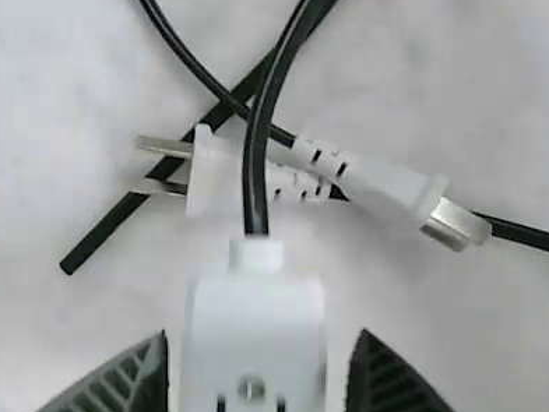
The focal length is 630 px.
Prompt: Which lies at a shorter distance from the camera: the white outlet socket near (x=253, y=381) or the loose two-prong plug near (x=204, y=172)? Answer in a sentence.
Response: Between the loose two-prong plug near (x=204, y=172) and the white outlet socket near (x=253, y=381), the nearer to the camera turns out to be the white outlet socket.

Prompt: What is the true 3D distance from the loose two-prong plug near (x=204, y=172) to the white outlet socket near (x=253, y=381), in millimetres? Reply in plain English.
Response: Straight-line distance, the loose two-prong plug near (x=204, y=172) to the white outlet socket near (x=253, y=381): 60 millimetres.

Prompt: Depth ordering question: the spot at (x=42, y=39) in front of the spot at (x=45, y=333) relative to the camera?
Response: yep

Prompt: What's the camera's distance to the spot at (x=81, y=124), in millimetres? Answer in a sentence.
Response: Relative to the camera, the spot at (x=81, y=124) sits at a depth of 158 millimetres.

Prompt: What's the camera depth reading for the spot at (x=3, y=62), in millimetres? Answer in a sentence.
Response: Seen from the camera, the spot at (x=3, y=62) lies at a depth of 151 millimetres.

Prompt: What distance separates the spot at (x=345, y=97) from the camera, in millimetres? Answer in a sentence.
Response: The camera is separated from the spot at (x=345, y=97) by 164 millimetres.

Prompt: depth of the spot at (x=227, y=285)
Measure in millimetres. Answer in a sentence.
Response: The spot at (x=227, y=285) has a depth from the camera of 124 millimetres.

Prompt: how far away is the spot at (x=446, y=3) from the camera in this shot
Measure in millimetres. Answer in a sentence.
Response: By my estimate, the spot at (x=446, y=3) is 159 millimetres from the camera.

